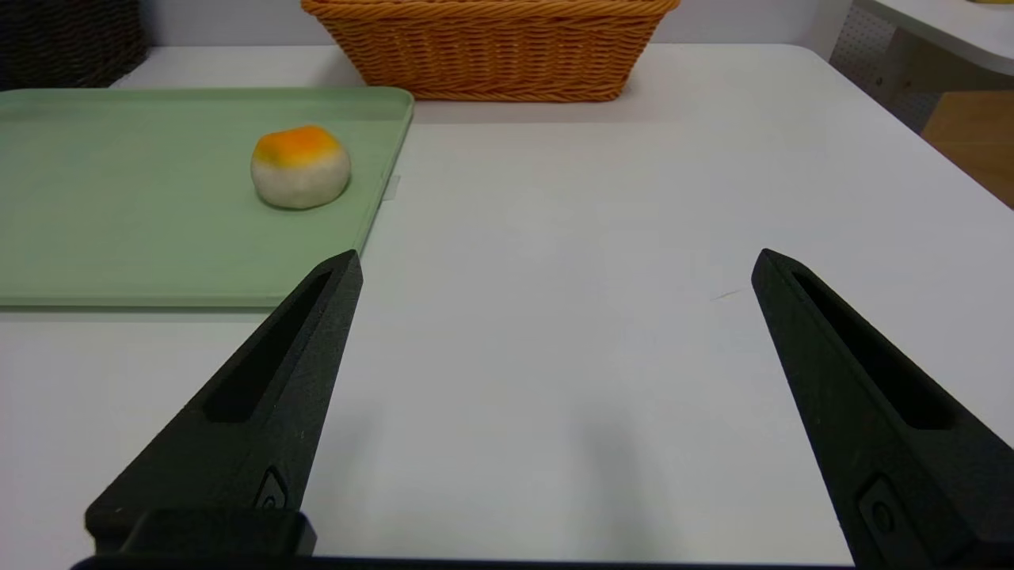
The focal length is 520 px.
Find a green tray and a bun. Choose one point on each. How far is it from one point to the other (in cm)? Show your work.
Green tray: at (120, 199), depth ≈ 34.2 cm
Bun: at (300, 167), depth ≈ 31.4 cm
Difference across the image ≈ 13.5 cm
Depth difference = 34.2 − 31.4 = 2.8 cm
Total distance = √(difference across the image² + depth difference²) = √(13.5² + 2.8²) = 13.8 cm
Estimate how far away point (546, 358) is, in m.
0.24
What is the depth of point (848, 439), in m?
0.08
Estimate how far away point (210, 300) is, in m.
0.26
